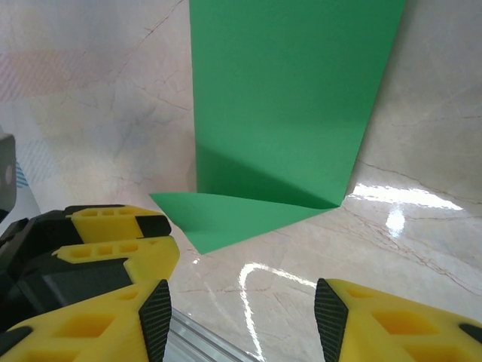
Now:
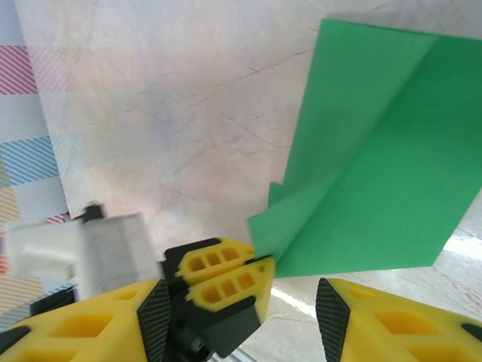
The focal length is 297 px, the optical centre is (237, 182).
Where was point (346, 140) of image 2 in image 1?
[241, 86]
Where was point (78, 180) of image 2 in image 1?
[44, 186]
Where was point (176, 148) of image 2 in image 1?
[109, 132]
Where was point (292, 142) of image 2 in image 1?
[197, 100]
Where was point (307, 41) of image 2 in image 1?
out of view
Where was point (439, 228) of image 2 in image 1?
[340, 164]
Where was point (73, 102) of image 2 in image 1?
[19, 105]
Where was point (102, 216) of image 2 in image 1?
moved
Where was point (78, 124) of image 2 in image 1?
[29, 127]
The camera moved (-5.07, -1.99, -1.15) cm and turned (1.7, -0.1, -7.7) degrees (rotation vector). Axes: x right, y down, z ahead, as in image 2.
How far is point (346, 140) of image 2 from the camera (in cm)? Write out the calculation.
Match in image 1: (241, 86)
Lens distortion: small
With the camera's turn undone = (241, 86) rotated by (-1.7, 0.1, 7.7) degrees = (254, 97)
Shift in x = 254 − 346 = -92 px
Pixels from centre = 254 − 237 = 17 px
Depth = (focal length × move right − pixels from centre × move ahead) / shift = (297 × (-5.07) − 17 × (-1.15)) / (-92) = (-1505.79 − (-19.55)) / (-92) = -1486.24 / (-92) = 16.2 cm
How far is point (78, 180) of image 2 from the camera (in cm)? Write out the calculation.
Match in image 1: (44, 186)
Lens distortion: small
With the camera's turn undone = (44, 186) rotated by (-1.7, 0.1, 7.7) degrees = (45, 169)
Shift in x = 45 − 78 = -33 px
Pixels from centre = 45 − 237 = -192 px
Depth = (focal length × move right − pixels from centre × move ahead) / shift = (297 × (-5.07) − (-192) × (-1.15)) / (-33) = (-1505.79 − 220.8) / (-33) = -1726.59 / (-33) = 52.3 cm
